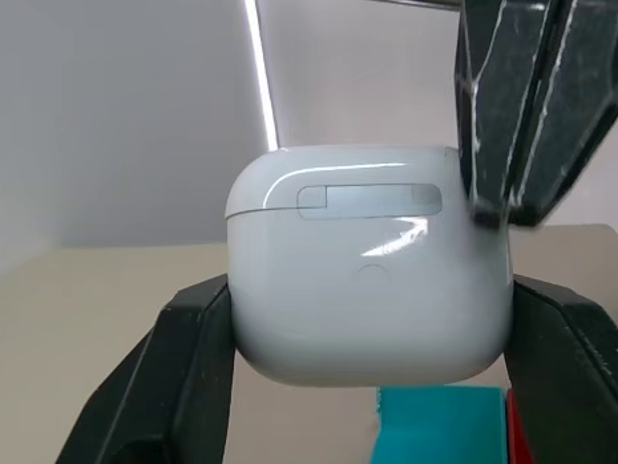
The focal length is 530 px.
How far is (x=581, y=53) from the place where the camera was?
70 mm

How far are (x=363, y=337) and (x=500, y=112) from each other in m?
0.040

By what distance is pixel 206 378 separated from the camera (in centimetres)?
7.3

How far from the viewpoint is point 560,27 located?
72 millimetres

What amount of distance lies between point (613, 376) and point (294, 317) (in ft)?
0.153

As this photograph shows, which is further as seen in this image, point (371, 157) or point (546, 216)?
point (371, 157)

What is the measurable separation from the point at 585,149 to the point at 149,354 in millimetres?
62

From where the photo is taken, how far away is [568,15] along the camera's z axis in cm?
7.2

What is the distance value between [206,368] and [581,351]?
51mm

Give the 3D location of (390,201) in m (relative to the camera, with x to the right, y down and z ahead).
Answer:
(0.013, -0.005, 0.087)

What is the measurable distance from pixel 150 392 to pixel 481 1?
72mm

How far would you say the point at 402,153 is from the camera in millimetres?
89

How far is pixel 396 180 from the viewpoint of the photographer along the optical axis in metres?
0.087

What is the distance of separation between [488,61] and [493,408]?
0.242 metres

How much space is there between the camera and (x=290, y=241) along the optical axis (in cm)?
8.8

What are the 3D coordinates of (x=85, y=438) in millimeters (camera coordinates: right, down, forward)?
(-26, 24, 61)

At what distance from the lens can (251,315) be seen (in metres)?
0.088

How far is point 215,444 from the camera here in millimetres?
77

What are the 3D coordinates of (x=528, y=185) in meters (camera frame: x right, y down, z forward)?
(0.027, -0.006, 0.065)
